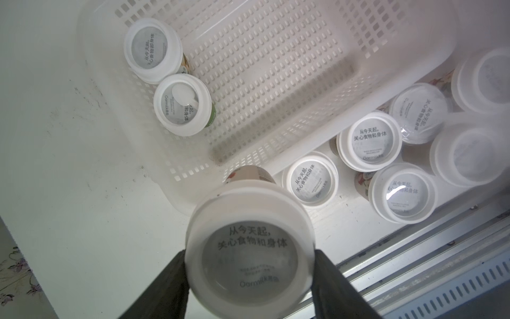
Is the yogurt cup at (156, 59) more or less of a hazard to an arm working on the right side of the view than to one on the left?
Less
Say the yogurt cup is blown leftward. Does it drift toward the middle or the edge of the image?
The edge
